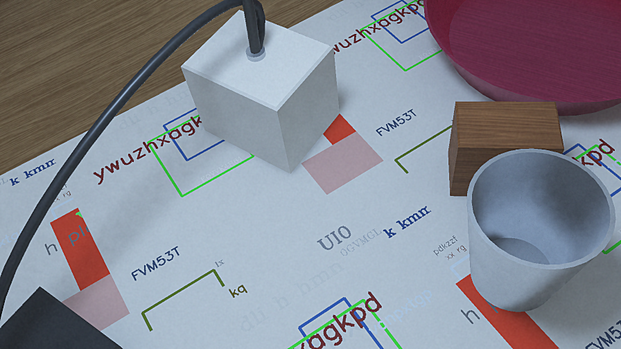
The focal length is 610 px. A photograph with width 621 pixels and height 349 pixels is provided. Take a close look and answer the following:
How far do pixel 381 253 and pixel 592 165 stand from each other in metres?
0.192

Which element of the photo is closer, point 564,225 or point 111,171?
point 564,225

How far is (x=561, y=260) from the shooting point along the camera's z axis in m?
0.431

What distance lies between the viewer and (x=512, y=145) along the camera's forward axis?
436mm

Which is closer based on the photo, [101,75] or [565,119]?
[565,119]

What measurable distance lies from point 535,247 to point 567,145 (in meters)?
0.109

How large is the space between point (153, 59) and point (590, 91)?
38.0cm

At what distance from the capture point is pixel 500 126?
1.464 ft

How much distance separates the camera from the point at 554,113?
44.8cm

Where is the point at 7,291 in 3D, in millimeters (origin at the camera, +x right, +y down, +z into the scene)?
(-191, 73, 381)

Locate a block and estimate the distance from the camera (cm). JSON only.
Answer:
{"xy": [497, 135], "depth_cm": 44.2}

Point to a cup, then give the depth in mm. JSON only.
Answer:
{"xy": [534, 226], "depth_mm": 446}

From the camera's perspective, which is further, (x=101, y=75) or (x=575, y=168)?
(x=101, y=75)

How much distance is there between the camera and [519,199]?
1.417ft

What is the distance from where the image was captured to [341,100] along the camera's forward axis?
1.860 ft

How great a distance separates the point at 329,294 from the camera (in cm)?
45.7

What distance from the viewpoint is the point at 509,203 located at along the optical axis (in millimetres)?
435

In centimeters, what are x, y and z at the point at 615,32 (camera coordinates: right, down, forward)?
(29.1, -13.5, 57.7)

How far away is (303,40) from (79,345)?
0.286 meters
